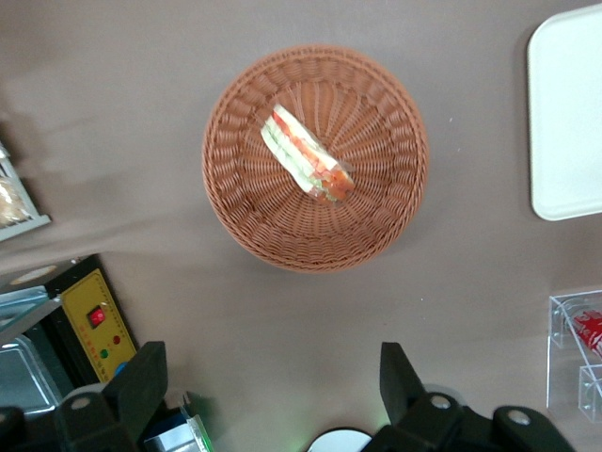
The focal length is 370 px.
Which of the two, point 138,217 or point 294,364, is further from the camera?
point 294,364

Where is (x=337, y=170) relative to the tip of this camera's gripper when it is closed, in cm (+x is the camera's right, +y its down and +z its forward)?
(5.0, -11.9, 24.5)

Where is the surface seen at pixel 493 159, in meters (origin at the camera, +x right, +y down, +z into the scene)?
(0.268, -0.101, 0.513)

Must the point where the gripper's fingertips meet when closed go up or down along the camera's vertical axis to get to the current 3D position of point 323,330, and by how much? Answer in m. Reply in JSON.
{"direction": "down", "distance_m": 0.115}

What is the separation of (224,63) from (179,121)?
10.4 cm

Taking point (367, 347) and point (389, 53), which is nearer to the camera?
point (389, 53)

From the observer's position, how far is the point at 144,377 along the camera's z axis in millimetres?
127

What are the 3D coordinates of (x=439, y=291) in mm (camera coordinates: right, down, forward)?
(217, 96, 581)

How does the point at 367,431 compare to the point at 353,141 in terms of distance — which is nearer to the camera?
the point at 353,141

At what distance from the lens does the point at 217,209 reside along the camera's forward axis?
19.77 inches

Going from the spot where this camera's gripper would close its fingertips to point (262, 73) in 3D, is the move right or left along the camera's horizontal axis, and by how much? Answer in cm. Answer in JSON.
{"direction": "left", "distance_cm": 3.8}

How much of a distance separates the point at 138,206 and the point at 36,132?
18.1 centimetres

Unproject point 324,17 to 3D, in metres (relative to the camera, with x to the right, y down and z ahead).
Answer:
(0.028, -0.277, 0.471)

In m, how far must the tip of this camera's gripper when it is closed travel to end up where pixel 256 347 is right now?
0.499

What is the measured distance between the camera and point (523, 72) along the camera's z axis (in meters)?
0.476

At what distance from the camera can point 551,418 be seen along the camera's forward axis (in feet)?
2.106

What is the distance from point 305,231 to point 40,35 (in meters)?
0.453

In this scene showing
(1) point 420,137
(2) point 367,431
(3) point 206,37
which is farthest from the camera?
(2) point 367,431

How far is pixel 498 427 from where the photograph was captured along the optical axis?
0.312ft

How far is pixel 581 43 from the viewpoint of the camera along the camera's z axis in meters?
0.460

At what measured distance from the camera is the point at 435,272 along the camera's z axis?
0.571 meters

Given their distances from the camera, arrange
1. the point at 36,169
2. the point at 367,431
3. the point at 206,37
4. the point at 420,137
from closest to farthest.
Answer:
the point at 420,137, the point at 206,37, the point at 36,169, the point at 367,431

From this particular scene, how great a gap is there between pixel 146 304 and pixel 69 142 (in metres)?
0.282

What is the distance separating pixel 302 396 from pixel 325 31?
1.945 ft

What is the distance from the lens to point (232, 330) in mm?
626

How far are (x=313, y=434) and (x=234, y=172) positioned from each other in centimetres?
50.9

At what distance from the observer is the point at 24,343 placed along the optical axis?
1.677 feet
